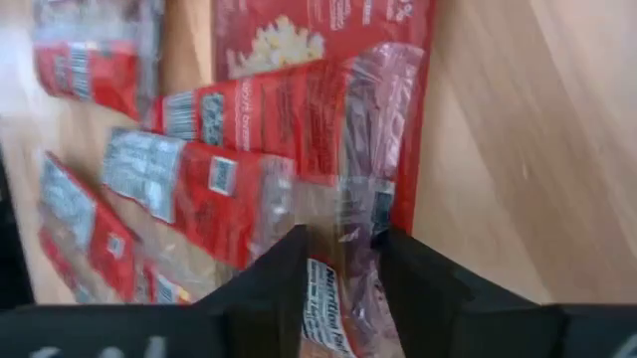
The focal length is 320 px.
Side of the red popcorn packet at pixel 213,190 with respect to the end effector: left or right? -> left
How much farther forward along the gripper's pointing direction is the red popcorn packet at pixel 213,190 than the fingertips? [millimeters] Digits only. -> 27
